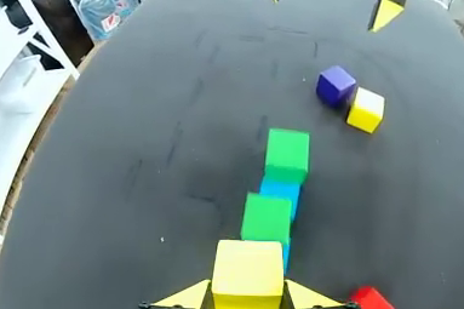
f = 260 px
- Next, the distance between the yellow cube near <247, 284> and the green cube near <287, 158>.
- 4.1 inches
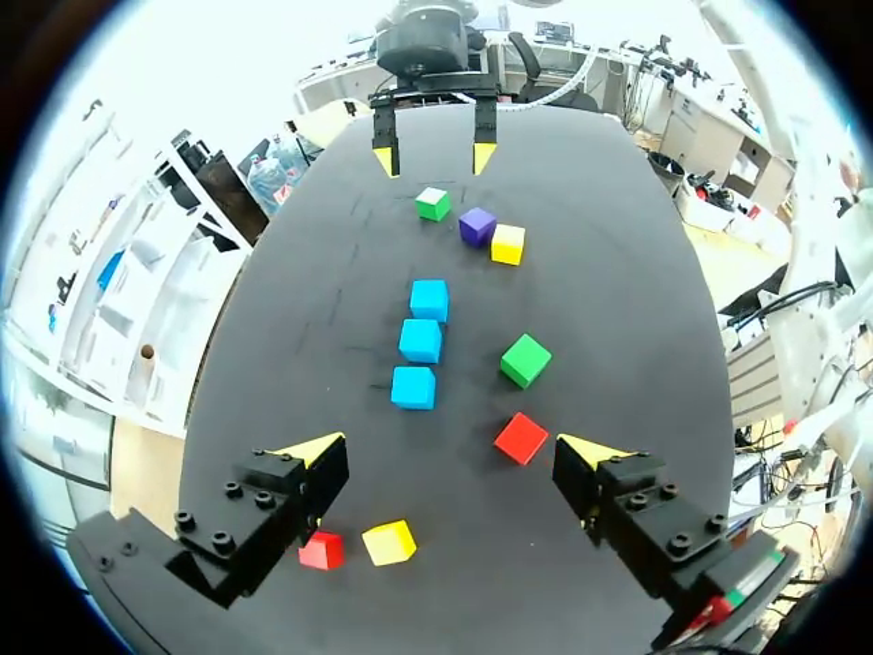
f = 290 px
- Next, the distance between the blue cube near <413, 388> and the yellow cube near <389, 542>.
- 5.1 inches
